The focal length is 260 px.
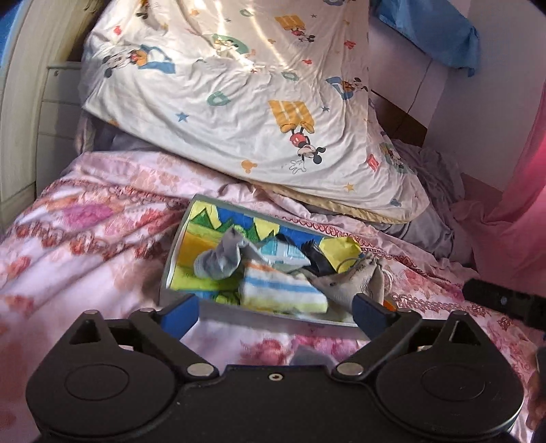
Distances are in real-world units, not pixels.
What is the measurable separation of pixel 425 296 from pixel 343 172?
0.366m

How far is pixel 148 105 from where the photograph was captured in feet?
1.360

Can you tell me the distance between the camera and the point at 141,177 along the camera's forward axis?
0.433m

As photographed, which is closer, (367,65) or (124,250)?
(124,250)

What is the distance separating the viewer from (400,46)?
107.5 centimetres

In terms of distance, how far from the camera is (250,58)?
0.629 metres

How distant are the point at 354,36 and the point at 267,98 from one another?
2.032 ft

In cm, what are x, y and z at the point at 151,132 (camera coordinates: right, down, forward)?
(-24.7, -20.3, 43.3)

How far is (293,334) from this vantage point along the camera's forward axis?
30.0cm

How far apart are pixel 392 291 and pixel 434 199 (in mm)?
611

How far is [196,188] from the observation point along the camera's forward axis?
0.510m

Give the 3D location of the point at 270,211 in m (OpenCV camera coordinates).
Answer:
(-0.013, -0.058, 0.606)

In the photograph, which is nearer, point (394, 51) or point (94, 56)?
point (94, 56)

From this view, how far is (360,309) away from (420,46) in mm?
1680

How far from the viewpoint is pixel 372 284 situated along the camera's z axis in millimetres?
363

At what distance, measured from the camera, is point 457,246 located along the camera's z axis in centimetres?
78.4

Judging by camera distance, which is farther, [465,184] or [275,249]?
[465,184]

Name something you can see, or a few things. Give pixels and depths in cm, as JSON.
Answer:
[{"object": "shallow box", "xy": [169, 272], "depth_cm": 28.3}, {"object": "bedspread", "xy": [85, 238], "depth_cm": 27.2}, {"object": "grey sock", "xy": [220, 260], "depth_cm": 30.3}, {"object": "beige drawstring pouch", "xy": [355, 283], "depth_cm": 34.1}, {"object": "big cartoon-print pillow", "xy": [245, 112], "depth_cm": 52.2}, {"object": "pale blue pack", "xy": [281, 254], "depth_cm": 36.0}]
